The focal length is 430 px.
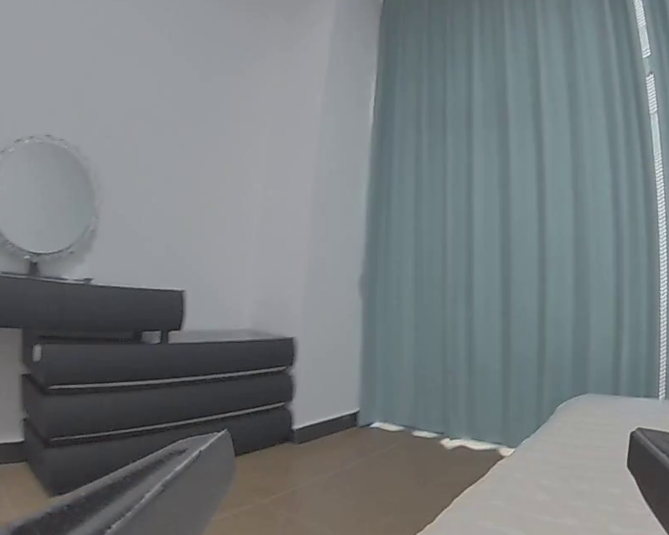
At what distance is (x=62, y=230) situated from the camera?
67.44 inches

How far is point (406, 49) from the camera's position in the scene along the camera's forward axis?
8.334 ft

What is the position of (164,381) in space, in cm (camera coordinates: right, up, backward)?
(-71.6, -47.5, -179.6)

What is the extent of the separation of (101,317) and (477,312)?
1.657m

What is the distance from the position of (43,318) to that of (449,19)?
8.429ft

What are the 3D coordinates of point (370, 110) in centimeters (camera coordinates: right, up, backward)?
(20.8, 98.9, -263.8)

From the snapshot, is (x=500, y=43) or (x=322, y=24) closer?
(x=500, y=43)

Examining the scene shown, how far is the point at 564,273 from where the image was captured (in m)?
1.810

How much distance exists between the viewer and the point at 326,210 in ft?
7.799

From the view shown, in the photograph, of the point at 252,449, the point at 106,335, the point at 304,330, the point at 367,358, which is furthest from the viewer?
the point at 367,358

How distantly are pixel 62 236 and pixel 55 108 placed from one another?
0.536m

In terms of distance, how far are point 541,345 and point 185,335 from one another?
5.341 ft

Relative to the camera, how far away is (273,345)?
2.179 meters

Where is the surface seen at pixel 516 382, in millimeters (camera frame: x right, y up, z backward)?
(844, -566, -1927)

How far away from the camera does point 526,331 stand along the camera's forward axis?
75.24 inches

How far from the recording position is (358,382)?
2531 millimetres

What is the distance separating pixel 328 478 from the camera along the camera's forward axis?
174.3cm

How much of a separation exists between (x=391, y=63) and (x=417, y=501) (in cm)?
244.8

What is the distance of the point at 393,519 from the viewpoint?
4.520ft

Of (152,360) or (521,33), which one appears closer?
(152,360)

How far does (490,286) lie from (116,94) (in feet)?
6.561

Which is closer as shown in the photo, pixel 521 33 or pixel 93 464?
pixel 93 464

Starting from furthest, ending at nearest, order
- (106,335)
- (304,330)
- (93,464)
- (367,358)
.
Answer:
(367,358) > (304,330) > (106,335) > (93,464)
